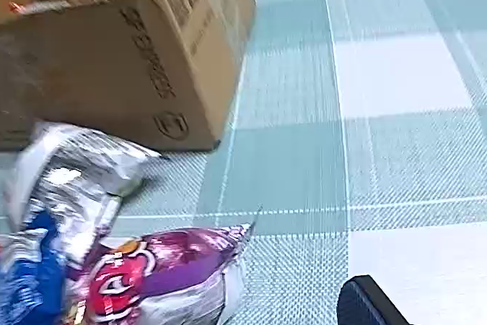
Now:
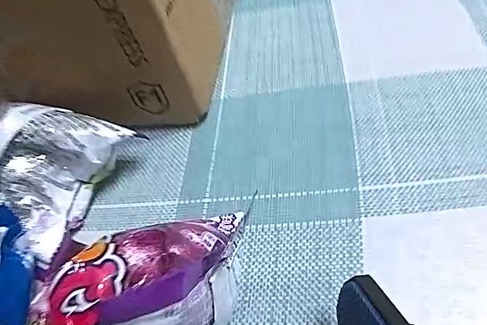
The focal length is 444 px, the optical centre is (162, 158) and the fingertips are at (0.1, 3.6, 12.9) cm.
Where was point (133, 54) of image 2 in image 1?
[161, 88]
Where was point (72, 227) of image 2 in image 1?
[100, 233]
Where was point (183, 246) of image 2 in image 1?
[202, 245]
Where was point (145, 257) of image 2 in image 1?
[171, 253]
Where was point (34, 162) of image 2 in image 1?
[70, 176]
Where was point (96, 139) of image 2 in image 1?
[126, 158]
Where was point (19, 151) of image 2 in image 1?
[57, 164]
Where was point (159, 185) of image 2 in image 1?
[177, 200]
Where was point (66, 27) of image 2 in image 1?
[104, 61]
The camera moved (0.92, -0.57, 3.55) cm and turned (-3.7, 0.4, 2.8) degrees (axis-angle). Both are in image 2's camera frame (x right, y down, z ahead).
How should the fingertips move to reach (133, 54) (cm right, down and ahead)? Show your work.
Same point in image 1: (161, 88)
Lens distortion: small
Without the rotation = (161, 88) rotated by (3.7, -0.4, -2.8) degrees = (154, 58)
Disparity in x = 154 - 133 = 21 px
Pixels from centre = 154 - 162 = -8 px
Depth = (focal length * move right - pixels from centre * move ahead) / disparity = (444 * 0.92 - (-8) * 3.55) / 21 = (408.48 - (-28.4)) / 21 = 436.88 / 21 = 20.8 cm
Right of the camera = (x - centre x) * depth / focal length = (133 - 162) * 20.8 / 444 = -1.4 cm
Down from the camera = (y - centre y) * depth / focal length = (54 - 158) * 20.8 / 444 = -4.9 cm
From the fingertips = (right, down, depth) - fingertips = (-1.4, -4.9, 20.8) - (0.1, 3.6, 12.9) = (-1.5, -8.5, 7.9) cm
Between the fingers? no
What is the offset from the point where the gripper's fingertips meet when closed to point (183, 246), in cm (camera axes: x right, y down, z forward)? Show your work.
Same point in image 1: (202, 245)
Lens distortion: small
Without the rotation = (202, 245) rotated by (3.7, -0.4, -2.8) degrees = (202, 214)
Disparity in y = 214 - 246 = -32 px
Pixels from centre = 214 - 158 = 56 px
Depth = (focal length * move down - pixels from centre * move ahead) / disparity = (444 * (-0.57) - 56 * 3.55) / (-32) = (-253.08 - 198.8) / (-32) = -451.88 / (-32) = 14.1 cm
Right of the camera = (x - centre x) * depth / focal length = (183 - 162) * 14.1 / 444 = 0.7 cm
Down from the camera = (y - centre y) * depth / focal length = (246 - 158) * 14.1 / 444 = 2.8 cm
From the fingertips = (right, down, depth) - fingertips = (0.7, 2.8, 14.1) - (0.1, 3.6, 12.9) = (0.6, -0.8, 1.2) cm
Between the fingers? maybe
